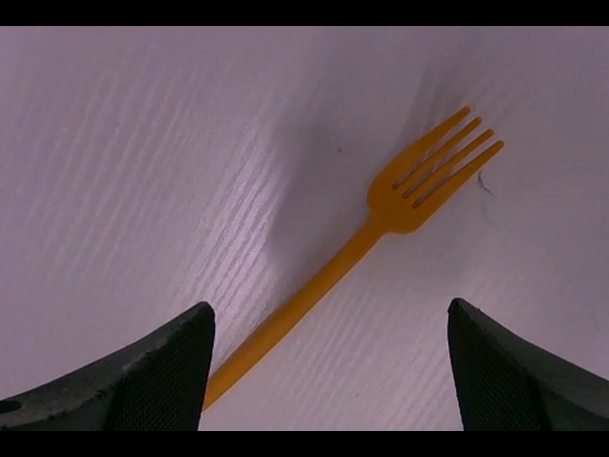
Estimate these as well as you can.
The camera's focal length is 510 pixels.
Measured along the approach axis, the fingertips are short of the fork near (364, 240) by 3 centimeters.
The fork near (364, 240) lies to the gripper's right.
